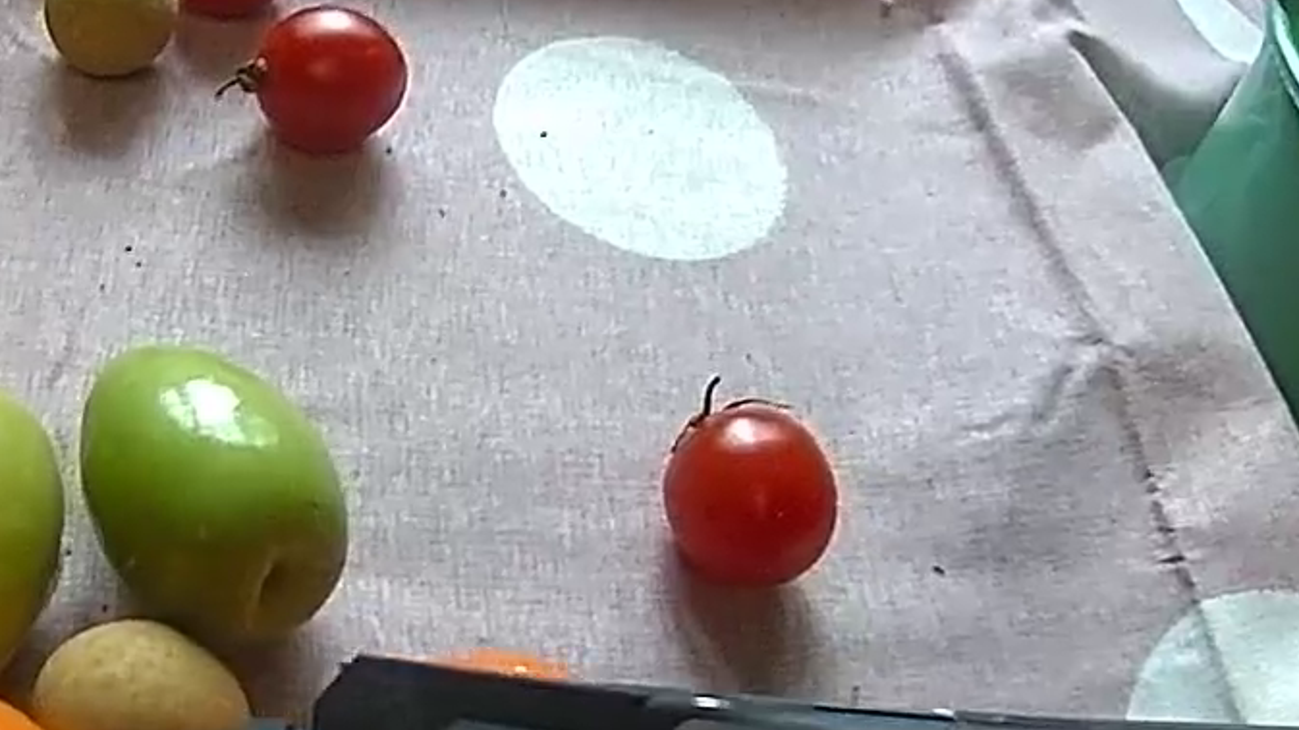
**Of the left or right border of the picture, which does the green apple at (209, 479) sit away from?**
right

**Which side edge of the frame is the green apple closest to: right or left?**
left

